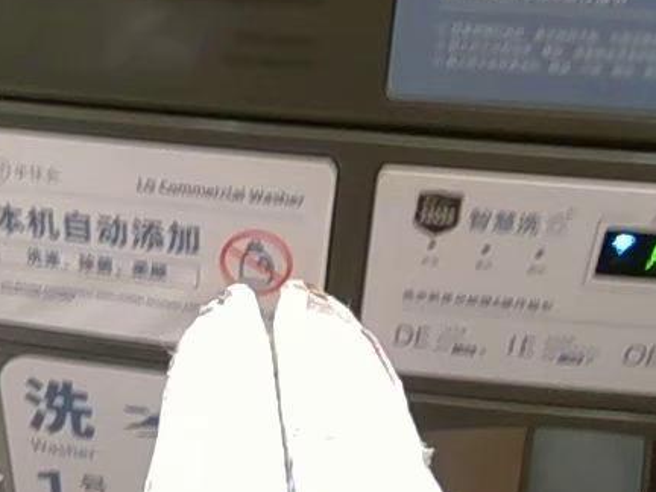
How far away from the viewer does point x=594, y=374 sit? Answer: Maybe 47.5 centimeters.
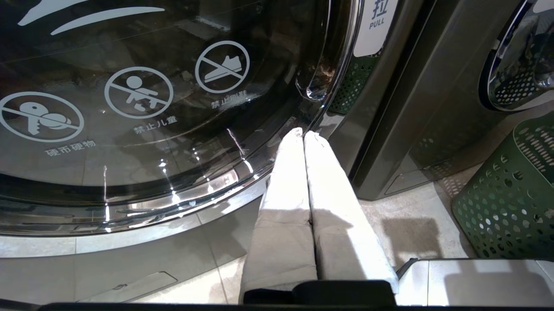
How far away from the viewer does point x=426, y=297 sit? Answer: Maybe 45.5 centimeters.
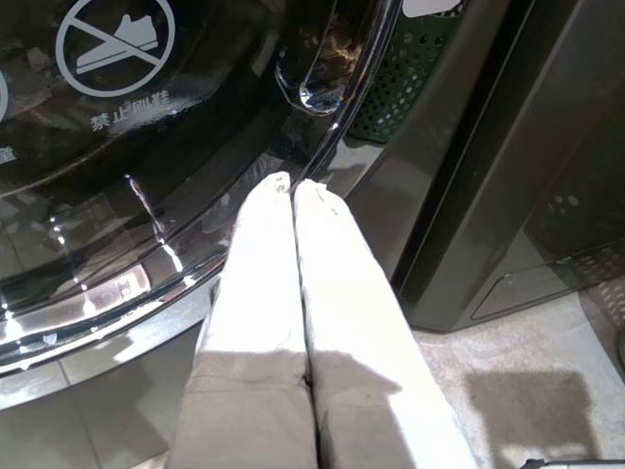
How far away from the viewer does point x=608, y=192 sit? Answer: Maybe 62.3 centimeters.
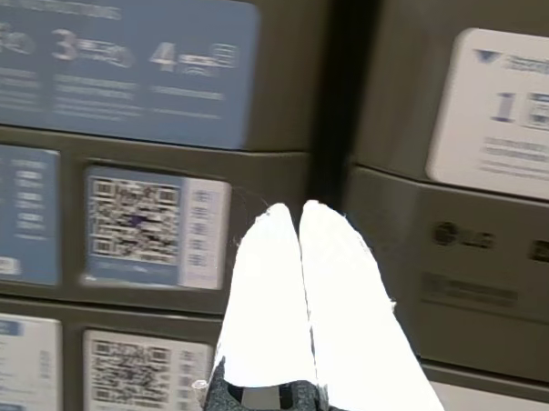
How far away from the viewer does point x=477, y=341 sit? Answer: Maybe 42.2 centimeters.
